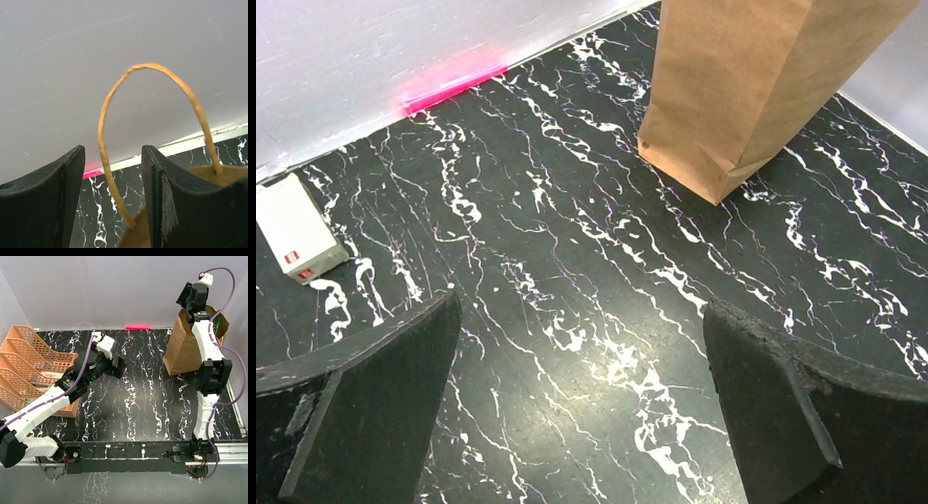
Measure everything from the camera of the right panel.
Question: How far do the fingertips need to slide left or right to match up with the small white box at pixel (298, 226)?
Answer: 0.30 m to the left, more or less.

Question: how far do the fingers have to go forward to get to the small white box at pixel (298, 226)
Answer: About 0.22 m, forward only.

